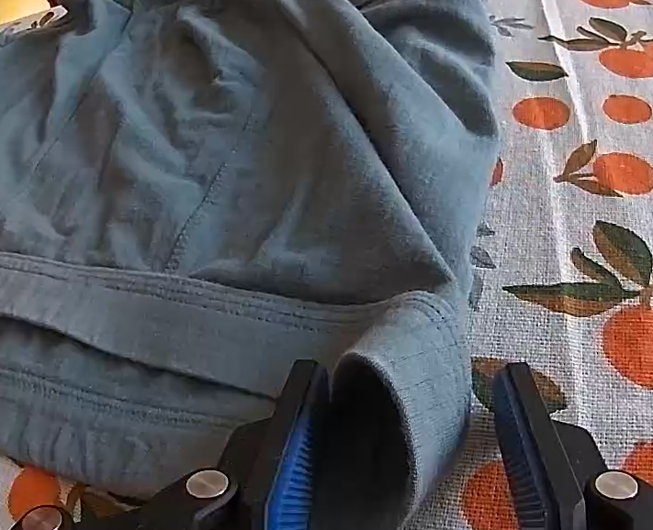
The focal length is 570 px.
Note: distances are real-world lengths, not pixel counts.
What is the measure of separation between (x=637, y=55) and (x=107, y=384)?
22.7 centimetres

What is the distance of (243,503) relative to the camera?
7.8 centimetres

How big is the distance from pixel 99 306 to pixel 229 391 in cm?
5.2

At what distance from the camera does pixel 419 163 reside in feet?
0.520

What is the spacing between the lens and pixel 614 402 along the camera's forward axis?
0.114 m

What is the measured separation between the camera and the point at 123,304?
15.8 cm

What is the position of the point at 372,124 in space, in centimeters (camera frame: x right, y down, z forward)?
(1.4, -4.3, 17.2)

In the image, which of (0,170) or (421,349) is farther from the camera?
(0,170)

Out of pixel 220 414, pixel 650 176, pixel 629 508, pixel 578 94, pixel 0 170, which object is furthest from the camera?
pixel 0 170

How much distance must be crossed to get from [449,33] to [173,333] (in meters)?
0.154

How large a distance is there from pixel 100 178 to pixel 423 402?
151 mm

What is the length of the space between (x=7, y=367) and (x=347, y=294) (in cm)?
10.8

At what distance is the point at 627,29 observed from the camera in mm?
213

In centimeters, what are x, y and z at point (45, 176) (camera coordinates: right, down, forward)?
(-11.6, -3.4, 21.3)

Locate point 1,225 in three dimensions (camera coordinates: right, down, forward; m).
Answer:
(-0.128, -0.014, 0.197)

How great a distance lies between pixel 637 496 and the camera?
6.8cm

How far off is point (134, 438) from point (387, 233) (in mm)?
83

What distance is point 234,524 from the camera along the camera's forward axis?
2.97 inches

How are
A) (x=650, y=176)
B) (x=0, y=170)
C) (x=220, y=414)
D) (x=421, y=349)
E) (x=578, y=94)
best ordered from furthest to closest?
1. (x=0, y=170)
2. (x=578, y=94)
3. (x=650, y=176)
4. (x=220, y=414)
5. (x=421, y=349)

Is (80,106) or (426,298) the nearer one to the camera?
(426,298)

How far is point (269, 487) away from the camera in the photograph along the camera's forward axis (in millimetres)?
79

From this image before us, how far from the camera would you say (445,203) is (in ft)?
0.503

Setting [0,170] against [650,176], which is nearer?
[650,176]
